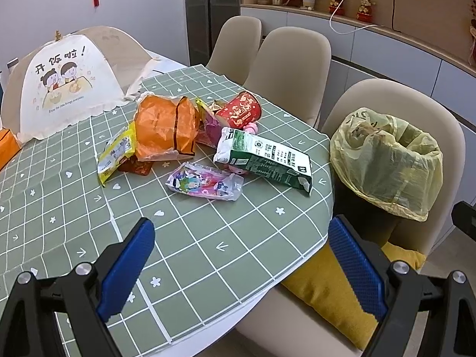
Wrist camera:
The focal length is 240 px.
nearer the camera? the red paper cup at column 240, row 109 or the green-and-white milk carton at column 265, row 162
The green-and-white milk carton
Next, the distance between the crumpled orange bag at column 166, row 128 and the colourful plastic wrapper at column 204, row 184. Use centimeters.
11.8 centimeters
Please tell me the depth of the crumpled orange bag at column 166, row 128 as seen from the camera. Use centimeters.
38.9 centimeters
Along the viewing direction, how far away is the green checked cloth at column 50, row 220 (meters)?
0.300 meters
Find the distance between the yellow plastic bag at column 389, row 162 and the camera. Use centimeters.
34.1 centimeters
